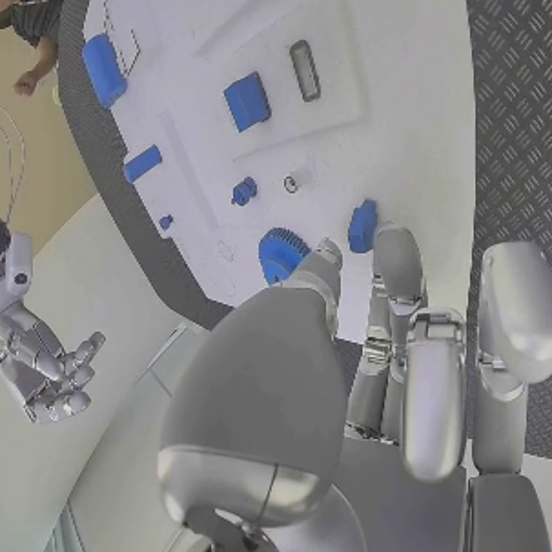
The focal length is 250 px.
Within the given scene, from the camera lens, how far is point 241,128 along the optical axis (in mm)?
133

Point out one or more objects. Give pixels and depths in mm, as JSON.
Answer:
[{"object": "small blue peg", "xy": [363, 226], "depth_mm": 125}]

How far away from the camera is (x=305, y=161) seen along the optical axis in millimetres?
148

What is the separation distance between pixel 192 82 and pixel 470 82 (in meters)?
0.18

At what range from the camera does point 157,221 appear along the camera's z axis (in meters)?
0.33

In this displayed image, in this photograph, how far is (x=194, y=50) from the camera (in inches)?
5.87

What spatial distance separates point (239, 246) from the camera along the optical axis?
25.2cm

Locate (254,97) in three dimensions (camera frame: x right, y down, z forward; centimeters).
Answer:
(-1.6, -8.0, 12.8)

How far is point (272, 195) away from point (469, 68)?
0.14 meters

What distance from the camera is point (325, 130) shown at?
0.422 feet

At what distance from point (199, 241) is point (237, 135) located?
6.15 inches

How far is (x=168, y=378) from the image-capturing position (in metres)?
1.66

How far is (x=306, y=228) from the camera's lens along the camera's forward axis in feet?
0.59

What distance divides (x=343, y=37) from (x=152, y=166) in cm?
20.1

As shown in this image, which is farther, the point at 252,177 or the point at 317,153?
the point at 252,177

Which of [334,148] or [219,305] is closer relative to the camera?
[334,148]

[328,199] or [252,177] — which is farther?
[252,177]

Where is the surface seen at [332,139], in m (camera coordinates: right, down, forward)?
(0.029, -0.062, 0.129)
